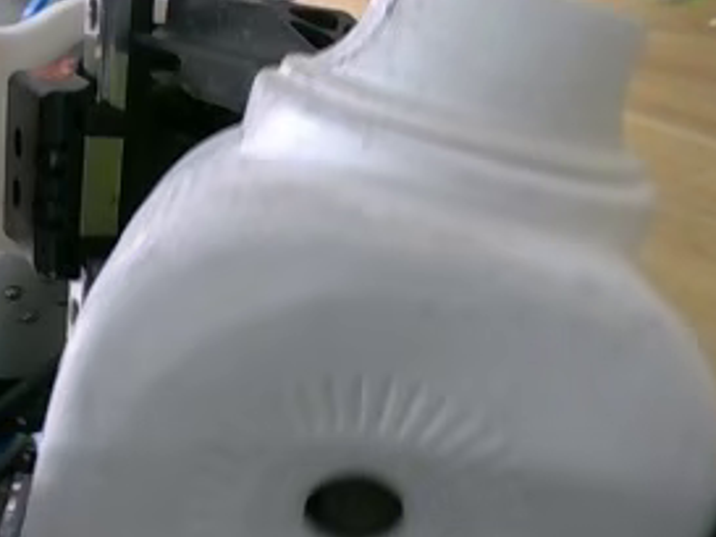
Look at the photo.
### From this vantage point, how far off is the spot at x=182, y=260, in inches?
The distance between the lens and the spot at x=182, y=260 is 3.0 in.

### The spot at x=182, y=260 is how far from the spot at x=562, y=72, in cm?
Going straight from the spot at x=562, y=72 to the spot at x=182, y=260 covers 3.3 cm.

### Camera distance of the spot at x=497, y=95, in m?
Measured from the camera, the spot at x=497, y=95 is 0.082 m away.

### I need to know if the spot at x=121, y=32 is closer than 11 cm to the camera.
nope

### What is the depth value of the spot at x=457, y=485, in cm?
From where the picture was taken, the spot at x=457, y=485 is about 8.3 cm away.

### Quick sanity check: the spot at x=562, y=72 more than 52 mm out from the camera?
yep

